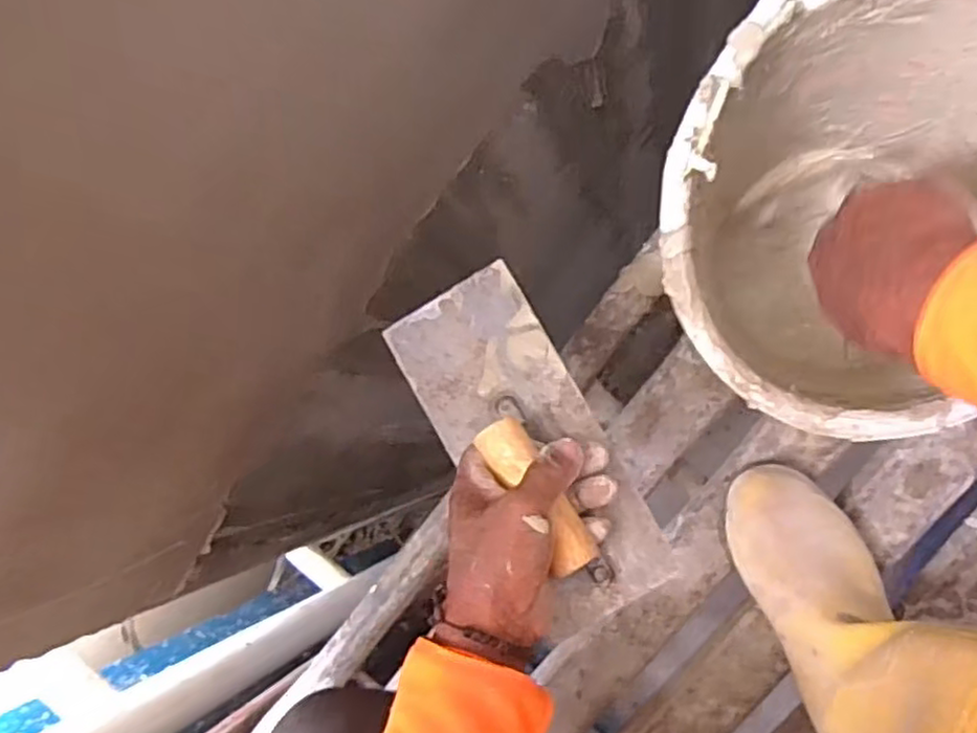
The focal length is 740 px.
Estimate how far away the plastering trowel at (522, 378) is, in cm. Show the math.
Endpoints: (442, 293), (622, 608)
Real size ≈ 23.6 cm
Apparent size = √((622 − 442)² + (608 − 293)²) = 363 px
Distance from the camera = focal length × real size / apparent size = 740 × 23.6 / 363 = 48.1 cm
